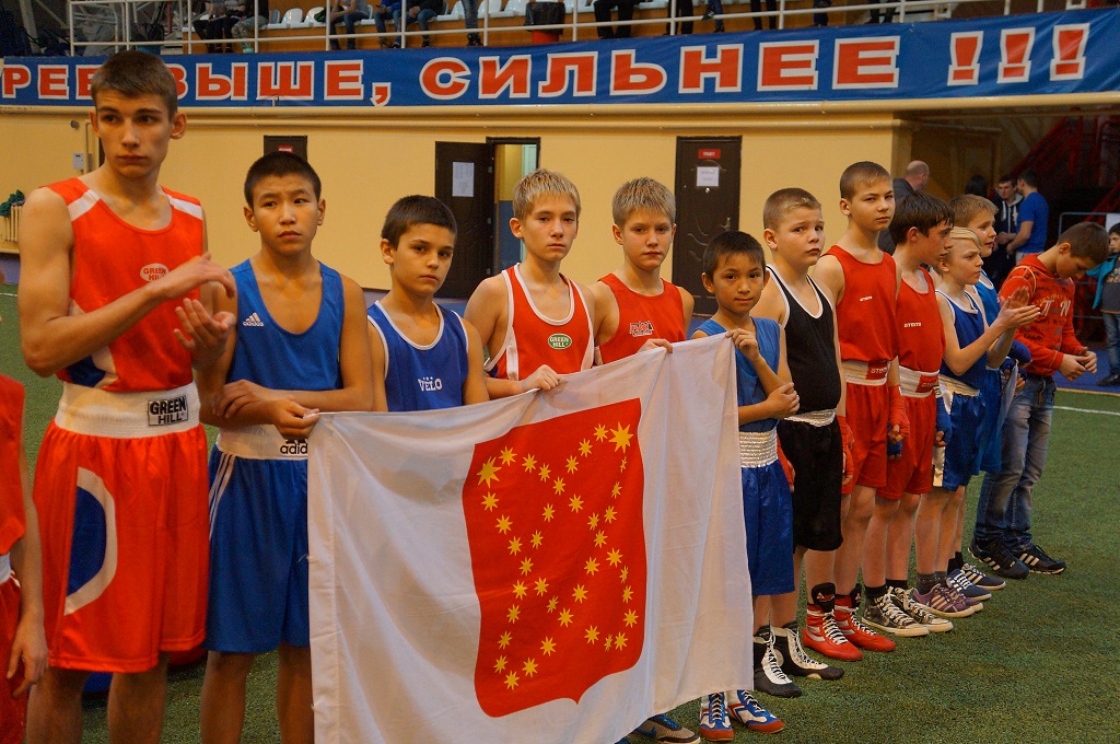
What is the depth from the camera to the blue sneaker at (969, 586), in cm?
613.9
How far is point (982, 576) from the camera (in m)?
6.255
